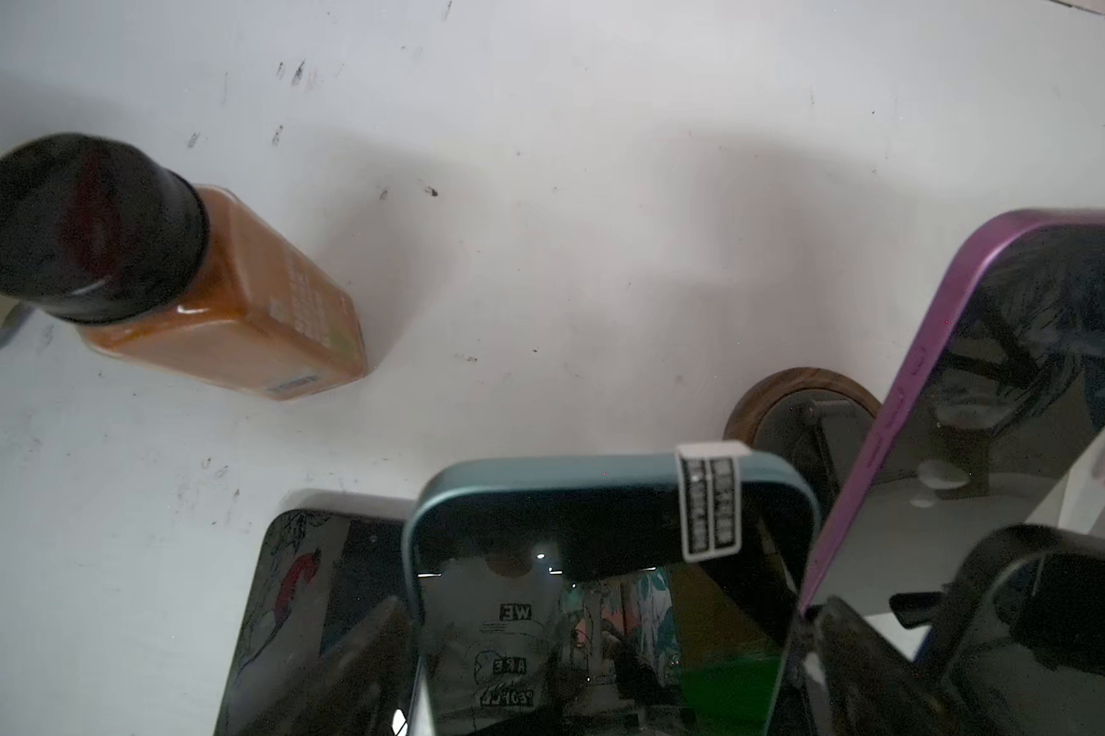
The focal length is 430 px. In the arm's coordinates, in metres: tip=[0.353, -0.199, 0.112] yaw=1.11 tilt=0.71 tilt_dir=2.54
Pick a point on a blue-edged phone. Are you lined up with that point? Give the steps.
Blue-edged phone: pixel (606, 608)
Going straight down, the gripper lands at: (605, 621)
Gap right in the image ≈ -0.002 m
Gap up in the image ≈ 0.007 m
Image right, in the arm's axes = (cos(yaw), sin(yaw)) = (cos(1.11), sin(1.11)) = (0.445, 0.896)
Image up, in the arm's axes = (-sin(yaw), cos(yaw)) = (-0.896, 0.445)
Move = gap right · image right + gap up · image up = -0.002 · (0.445, 0.896) + 0.007 · (-0.896, 0.445) = (-0.007, 0.001) m
New position = tip + move = (0.353, -0.199) + (-0.007, 0.001) = (0.346, -0.198) m
Length of the move = √((-0.007)² + 0.001²) = 0.007 m
Lined up (within 0.02 m)? 0.007 < 0.02, so yes
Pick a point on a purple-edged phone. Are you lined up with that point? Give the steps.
Purple-edged phone: pixel (993, 396)
Going straight down, the gripper lands at: (605, 621)
Gap right in the image ≈ 0.100 m
Gap up in the image ≈ 0.048 m
Image right, in the arm's axes = (cos(yaw), sin(yaw)) = (cos(1.11), sin(1.11)) = (0.445, 0.896)
Image up, in the arm's axes = (-sin(yaw), cos(yaw)) = (-0.896, 0.445)
Move = gap right · image right + gap up · image up = 0.100 · (0.445, 0.896) + 0.048 · (-0.896, 0.445) = (0.001, 0.111) m
New position = tip + move = (0.353, -0.199) + (0.001, 0.111) = (0.354, -0.088) m
Length of the move = √(0.001² + 0.111²) = 0.111 m
Lined up (within 0.02 m)? 0.111 ≥ 0.02, so no
